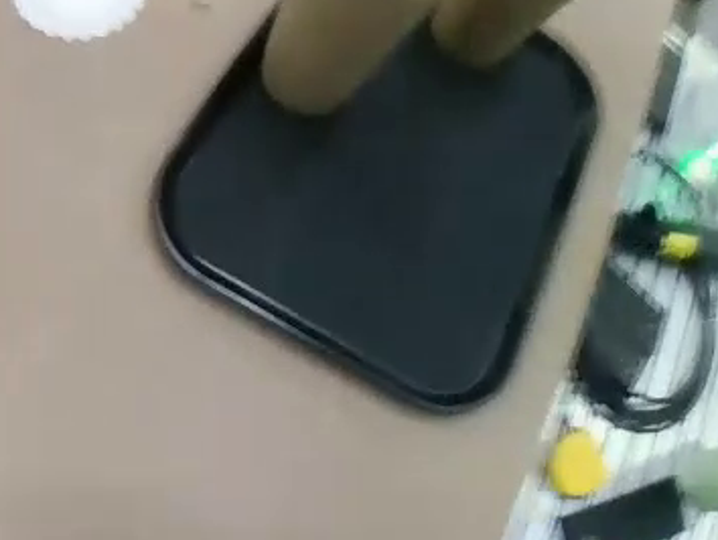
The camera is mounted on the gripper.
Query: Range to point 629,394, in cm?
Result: roughly 69.1 cm
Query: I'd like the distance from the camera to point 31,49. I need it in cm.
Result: roughly 44.1 cm
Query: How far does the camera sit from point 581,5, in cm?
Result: roughly 64.2 cm
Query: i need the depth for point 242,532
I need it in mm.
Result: roughly 400 mm
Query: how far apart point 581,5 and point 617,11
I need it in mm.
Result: roughly 49 mm
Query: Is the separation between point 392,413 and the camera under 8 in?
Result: no
